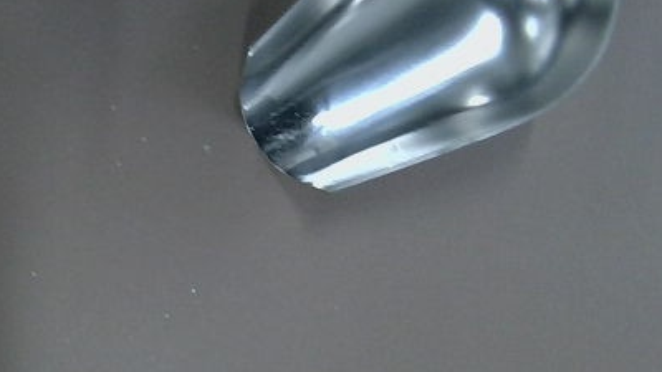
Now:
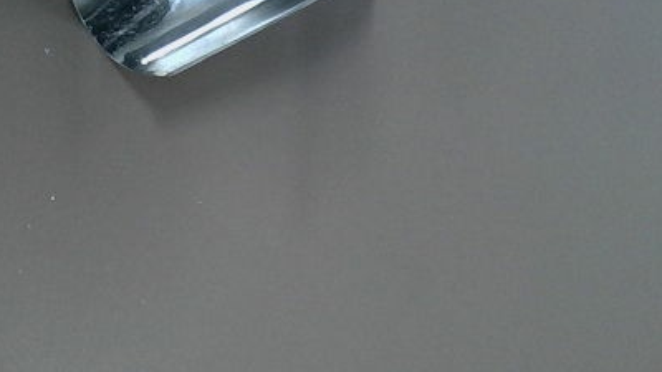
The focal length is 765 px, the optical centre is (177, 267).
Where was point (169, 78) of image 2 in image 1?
[325, 191]
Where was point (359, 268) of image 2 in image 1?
out of view
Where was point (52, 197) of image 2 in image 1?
[191, 292]
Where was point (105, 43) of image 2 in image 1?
[264, 147]
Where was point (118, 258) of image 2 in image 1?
[248, 357]
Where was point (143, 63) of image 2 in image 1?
[300, 176]
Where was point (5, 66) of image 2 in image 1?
[163, 161]
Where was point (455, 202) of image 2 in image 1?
[583, 336]
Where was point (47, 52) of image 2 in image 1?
[205, 151]
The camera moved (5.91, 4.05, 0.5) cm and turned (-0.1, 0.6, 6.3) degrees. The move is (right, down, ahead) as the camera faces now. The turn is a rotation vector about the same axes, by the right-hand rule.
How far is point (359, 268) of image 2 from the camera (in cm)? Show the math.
In image 1: out of view, so can't triangulate
Depth by eye ≈ 35.2 cm
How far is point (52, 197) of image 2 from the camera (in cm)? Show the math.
In image 1: (191, 292)
Lens distortion: small
With the camera's turn undone = (191, 292) rotated by (0.1, -0.6, -6.3) degrees = (186, 289)
Disparity in x = 186 - 52 = 134 px
Pixels from centre = 186 - 177 = 9 px
Depth = (focal length × move right - pixels from centre × move ahead) / disparity = (765 × 5.91 - 9 × 0.5) / 134 = (4521.15 - 4.5) / 134 = 4516.65 / 134 = 33.7 cm
